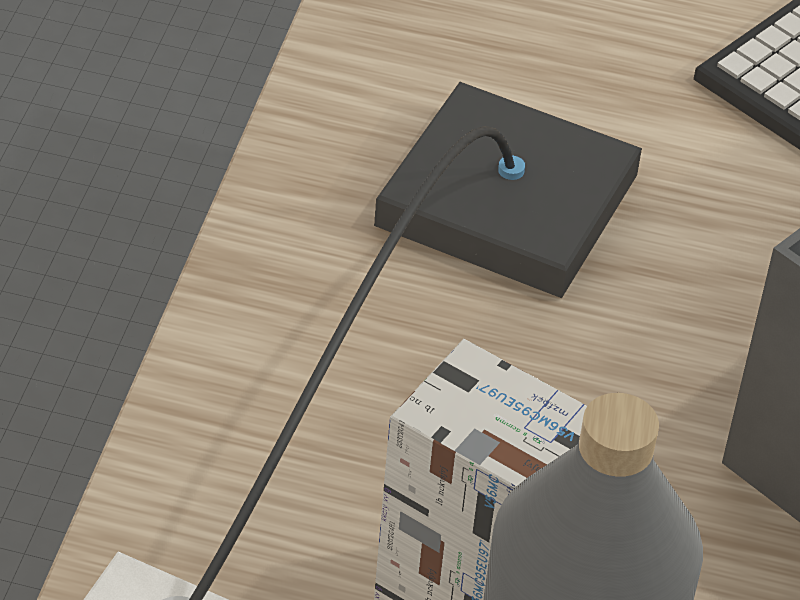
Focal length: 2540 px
Tell me how far into the scene the spot at <426, 226> sits, measured from the camera. Give it in centimeters. No need to be exact. Say it as you would aloud.
one hundred forty-eight centimetres
Depth reading at the spot at <635, 554>? Give it in centimeters. No need to be exact. Say it as you would aloud.
one hundred two centimetres
Can you tell how far the spot at <16, 62> is from the camera? Give it in centimeters. No need to be exact. Say it as you would aloud.
two hundred sixty-three centimetres
